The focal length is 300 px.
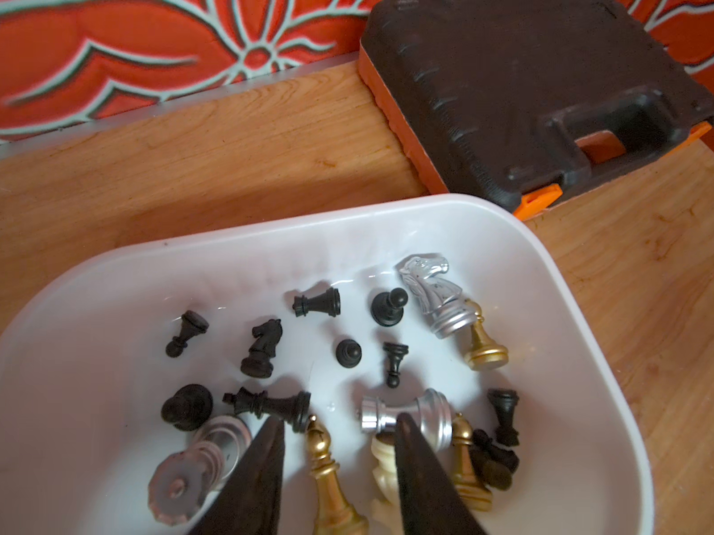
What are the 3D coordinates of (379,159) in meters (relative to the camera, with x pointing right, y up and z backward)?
(0.018, 0.083, -0.246)

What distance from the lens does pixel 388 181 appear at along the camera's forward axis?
240mm

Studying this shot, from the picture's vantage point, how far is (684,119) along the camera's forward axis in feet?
0.827

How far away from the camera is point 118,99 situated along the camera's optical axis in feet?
0.728

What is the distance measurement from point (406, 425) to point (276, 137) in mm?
215

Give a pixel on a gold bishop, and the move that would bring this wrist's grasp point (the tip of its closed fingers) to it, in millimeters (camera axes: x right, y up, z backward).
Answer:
[324,467], offset (-10, -45, -54)

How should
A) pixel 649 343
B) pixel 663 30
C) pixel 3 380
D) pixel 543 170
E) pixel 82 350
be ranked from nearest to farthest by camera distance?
pixel 3 380
pixel 82 350
pixel 543 170
pixel 649 343
pixel 663 30

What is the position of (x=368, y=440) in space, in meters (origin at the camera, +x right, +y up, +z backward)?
(0.006, -0.090, -0.171)

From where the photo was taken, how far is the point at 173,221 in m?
0.192

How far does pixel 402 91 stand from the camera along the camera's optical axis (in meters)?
0.224

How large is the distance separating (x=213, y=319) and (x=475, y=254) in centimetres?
16.0

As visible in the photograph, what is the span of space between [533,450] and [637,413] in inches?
3.95

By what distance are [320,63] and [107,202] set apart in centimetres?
22.6

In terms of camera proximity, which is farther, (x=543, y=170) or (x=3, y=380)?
(x=543, y=170)

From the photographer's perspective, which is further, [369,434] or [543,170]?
[543,170]

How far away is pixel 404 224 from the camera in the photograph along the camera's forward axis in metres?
0.167

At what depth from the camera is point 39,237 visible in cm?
17.1

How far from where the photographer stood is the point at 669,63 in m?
0.279
